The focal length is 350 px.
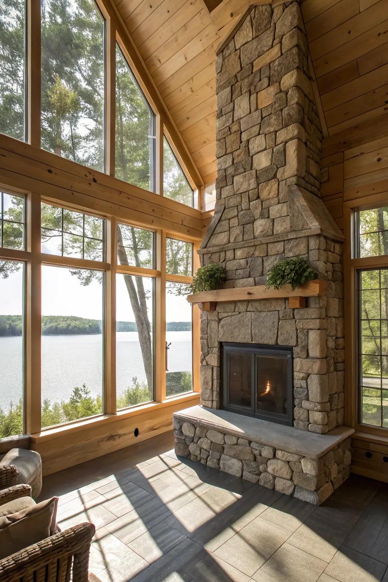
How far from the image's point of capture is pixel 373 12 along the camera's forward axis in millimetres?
3476

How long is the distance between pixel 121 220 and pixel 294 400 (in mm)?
3254

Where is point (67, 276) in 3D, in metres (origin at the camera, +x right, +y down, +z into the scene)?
(-1.56, -0.18, 4.26)

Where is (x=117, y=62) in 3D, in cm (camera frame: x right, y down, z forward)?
(-112, -332, 508)

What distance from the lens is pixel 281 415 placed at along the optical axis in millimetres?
3822

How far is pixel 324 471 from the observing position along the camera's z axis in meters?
3.21

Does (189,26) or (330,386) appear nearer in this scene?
(330,386)

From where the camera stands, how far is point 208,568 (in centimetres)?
234

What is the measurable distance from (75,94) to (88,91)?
0.81ft

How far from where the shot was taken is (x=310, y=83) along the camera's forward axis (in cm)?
409

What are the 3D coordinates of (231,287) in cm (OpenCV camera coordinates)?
(47, -4, 443)

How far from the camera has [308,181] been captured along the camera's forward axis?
4.04 metres

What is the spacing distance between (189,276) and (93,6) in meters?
4.05

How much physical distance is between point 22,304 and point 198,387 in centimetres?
331

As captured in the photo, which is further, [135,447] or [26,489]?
[135,447]

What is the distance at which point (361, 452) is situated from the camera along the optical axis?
12.3 ft

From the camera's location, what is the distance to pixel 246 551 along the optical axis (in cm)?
251

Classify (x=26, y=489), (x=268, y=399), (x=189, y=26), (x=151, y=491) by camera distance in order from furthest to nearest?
(x=189, y=26), (x=268, y=399), (x=151, y=491), (x=26, y=489)

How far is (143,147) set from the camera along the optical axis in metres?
5.40

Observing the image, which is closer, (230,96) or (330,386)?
(330,386)

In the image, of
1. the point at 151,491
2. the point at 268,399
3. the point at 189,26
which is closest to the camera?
the point at 151,491

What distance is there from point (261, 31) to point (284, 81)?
2.70 ft

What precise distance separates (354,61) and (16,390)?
5.06m
